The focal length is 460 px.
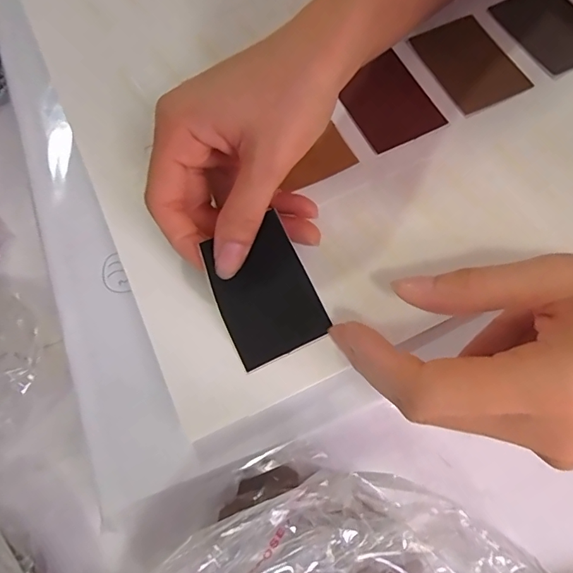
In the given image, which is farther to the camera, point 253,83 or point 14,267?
point 14,267

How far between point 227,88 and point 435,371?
14.7 centimetres

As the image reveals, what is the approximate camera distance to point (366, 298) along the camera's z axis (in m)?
0.234

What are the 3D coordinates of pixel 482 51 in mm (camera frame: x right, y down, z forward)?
(125, -149, 291)

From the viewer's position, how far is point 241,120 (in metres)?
0.200

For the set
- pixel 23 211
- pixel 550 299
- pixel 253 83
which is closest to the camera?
pixel 550 299

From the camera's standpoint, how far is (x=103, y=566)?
0.742ft

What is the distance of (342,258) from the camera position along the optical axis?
245mm

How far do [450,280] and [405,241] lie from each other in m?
0.069

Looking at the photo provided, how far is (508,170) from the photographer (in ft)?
0.863

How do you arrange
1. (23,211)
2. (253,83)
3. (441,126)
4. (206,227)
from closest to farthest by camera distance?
(253,83)
(206,227)
(441,126)
(23,211)

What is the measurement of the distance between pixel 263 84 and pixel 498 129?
0.507 feet

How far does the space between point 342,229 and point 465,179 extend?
0.255ft

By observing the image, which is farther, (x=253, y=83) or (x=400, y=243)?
(x=400, y=243)

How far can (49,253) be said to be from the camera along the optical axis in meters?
0.259

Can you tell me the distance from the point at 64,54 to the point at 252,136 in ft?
0.638

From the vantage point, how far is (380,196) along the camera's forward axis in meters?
0.258

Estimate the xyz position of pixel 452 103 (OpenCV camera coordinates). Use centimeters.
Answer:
(9.9, -11.0, 27.5)

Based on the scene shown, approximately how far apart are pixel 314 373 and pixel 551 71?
237mm

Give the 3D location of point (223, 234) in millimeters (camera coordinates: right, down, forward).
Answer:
(-30, -25, 216)

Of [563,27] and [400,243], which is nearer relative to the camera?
[400,243]

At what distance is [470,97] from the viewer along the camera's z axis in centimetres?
27.6

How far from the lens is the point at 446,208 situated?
0.254m
